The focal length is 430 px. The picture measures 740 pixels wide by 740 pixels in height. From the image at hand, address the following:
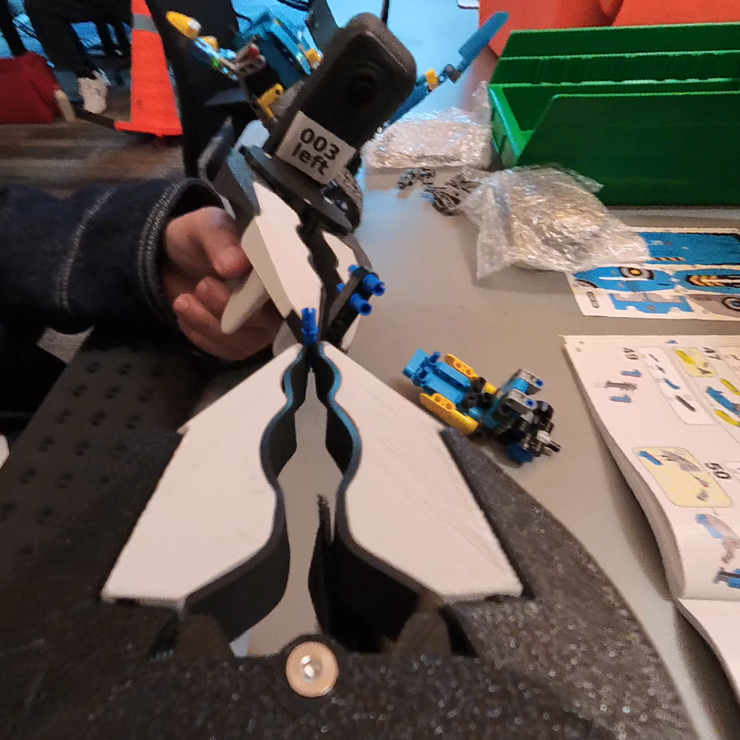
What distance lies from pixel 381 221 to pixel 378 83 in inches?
8.84

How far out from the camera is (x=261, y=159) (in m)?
0.230

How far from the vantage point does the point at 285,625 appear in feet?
0.668

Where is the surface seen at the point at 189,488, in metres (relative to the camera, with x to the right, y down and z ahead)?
(-0.034, 0.022, 0.076)

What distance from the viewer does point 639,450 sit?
0.898ft

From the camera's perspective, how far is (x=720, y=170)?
0.456 meters

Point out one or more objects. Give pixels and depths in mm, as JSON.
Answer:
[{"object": "small blue pin", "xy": [308, 322], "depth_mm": 153}, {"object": "sticker sheet", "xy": [685, 288], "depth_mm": 397}, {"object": "green bin", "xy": [667, 115], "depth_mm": 412}, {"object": "open instruction booklet", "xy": [724, 462], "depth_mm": 267}, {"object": "black beam", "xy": [351, 293], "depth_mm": 155}]

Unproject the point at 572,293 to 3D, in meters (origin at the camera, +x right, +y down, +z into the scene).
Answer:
(0.163, -0.062, 0.389)

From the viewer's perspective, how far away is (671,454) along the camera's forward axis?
0.889 feet

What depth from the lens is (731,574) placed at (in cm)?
22.5

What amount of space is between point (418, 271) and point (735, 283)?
0.838ft

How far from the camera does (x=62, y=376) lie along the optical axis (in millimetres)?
273

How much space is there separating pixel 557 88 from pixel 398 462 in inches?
24.75

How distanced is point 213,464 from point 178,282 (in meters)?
0.226

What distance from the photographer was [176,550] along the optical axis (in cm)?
6.5
